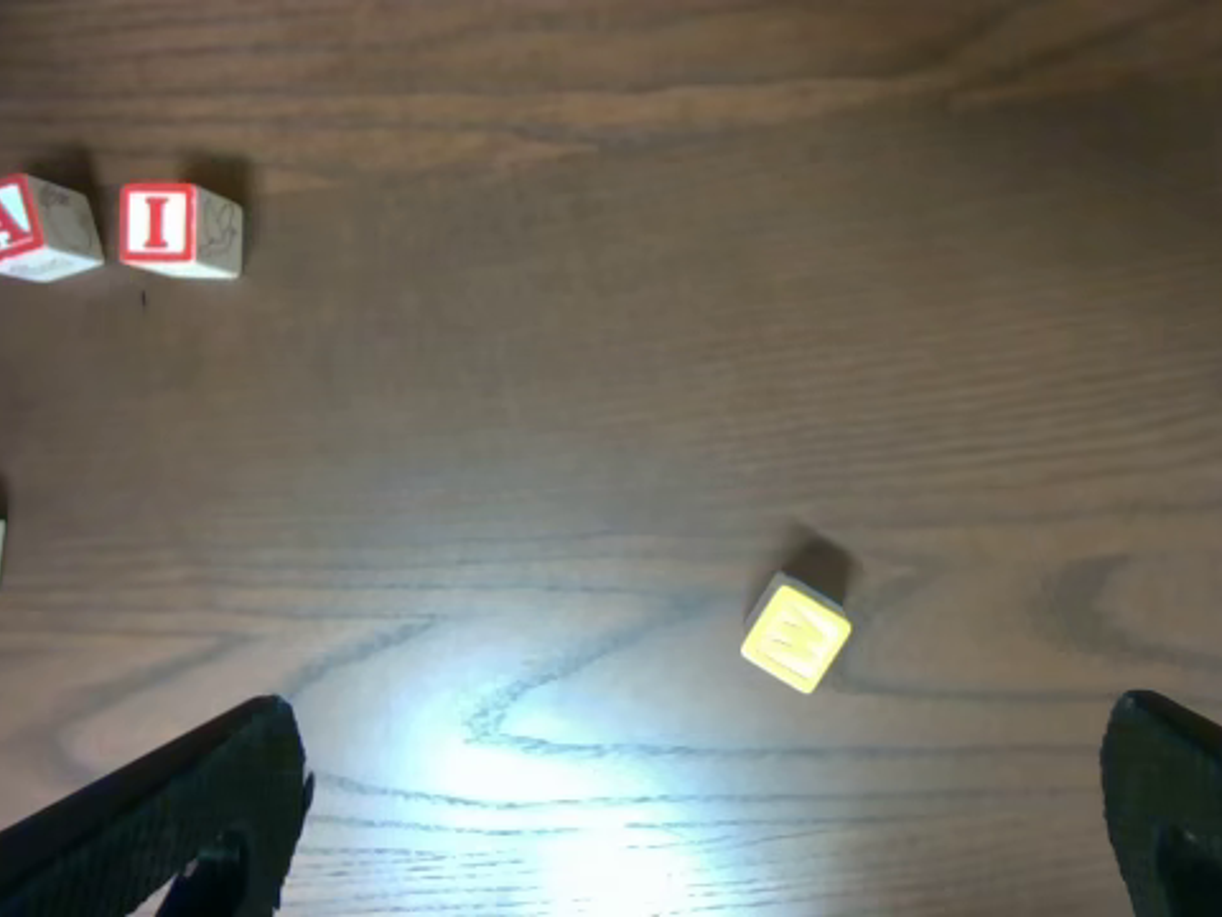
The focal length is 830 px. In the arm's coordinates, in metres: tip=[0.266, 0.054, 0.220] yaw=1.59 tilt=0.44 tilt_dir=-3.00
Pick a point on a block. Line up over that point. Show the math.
Block: at (24, 215)
Where the gripper would land: (729, 550)
Error right in the image ≈ -0.267 m
Error up in the image ≈ 0.127 m
Image right, in the arm's axes = (cos(yaw), sin(yaw)) = (cos(1.59), sin(1.59)) = (-0.019, 1.000)
Image up, in the arm's axes = (-sin(yaw), cos(yaw)) = (-1.000, -0.019)
Move = error right * image right + error up * image up = -0.267 * (-0.019, 1.000) + 0.127 * (-1.000, -0.019) = (-0.122, -0.269) m
Goal = tip + move = (0.266, 0.054) + (-0.122, -0.269) = (0.144, -0.215) m
Length of the move = sqrt((-0.122)^2 + (-0.269)^2) = 0.295 m
Lined up already (within 0.02 m)? 0.295 >= 0.02, so no
